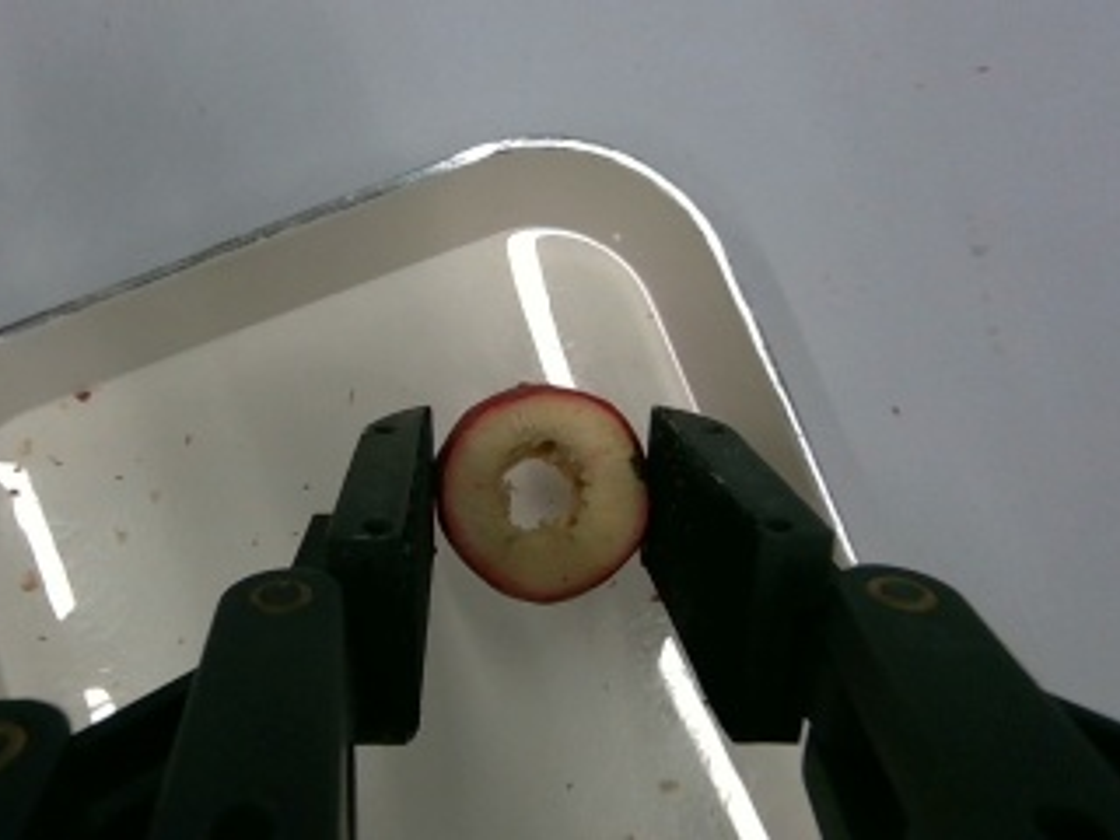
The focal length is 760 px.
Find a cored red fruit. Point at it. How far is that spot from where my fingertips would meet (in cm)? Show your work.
Where the fingertips would meet: at (534, 463), depth ≈ 11.2 cm
Cored red fruit: at (505, 533), depth ≈ 8.6 cm
Forward = object depth − fingertip depth = 8.6 − 11.2 = -2.6 cm
Right of the fingertips ≈ -0.5 cm
Down from the fingertips ≈ 0.6 cm
Total distance = √(forward² + right² + down²) = √((-2.6)² + (-0.5)² + 0.6²) = 2.7 cm
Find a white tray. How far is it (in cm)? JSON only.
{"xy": [264, 264], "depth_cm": 12.5}
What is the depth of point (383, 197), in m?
0.121
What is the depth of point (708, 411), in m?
0.129
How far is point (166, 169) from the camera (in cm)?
14.3
